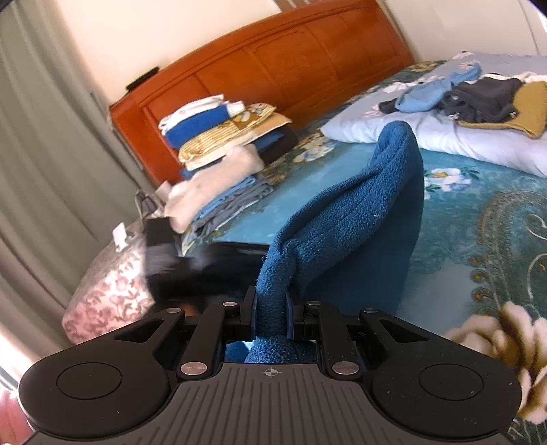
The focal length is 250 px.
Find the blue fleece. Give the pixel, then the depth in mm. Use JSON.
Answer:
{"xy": [345, 218], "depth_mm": 130}

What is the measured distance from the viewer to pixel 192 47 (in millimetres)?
1026

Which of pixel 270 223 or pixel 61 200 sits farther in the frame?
pixel 61 200

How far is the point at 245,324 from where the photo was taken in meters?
0.088

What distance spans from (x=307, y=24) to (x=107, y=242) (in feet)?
5.316

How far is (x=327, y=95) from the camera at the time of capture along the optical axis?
117.1 cm

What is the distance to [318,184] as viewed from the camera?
648 mm

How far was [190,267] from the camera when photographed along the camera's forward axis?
21.7 cm

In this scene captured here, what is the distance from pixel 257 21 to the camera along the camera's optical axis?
0.981 meters

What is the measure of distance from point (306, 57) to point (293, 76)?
14.4 cm

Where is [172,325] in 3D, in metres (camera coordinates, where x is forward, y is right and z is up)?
(0.077, -0.033, -0.030)

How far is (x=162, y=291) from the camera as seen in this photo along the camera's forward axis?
211 mm

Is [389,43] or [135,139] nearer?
[135,139]

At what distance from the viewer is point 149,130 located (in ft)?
3.298

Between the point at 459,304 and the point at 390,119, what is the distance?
53.3cm

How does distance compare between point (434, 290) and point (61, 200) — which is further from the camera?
point (61, 200)

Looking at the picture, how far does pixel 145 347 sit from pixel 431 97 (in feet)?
2.413

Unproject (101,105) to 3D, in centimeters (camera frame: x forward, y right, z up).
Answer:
(96.2, -85.8, 65.5)
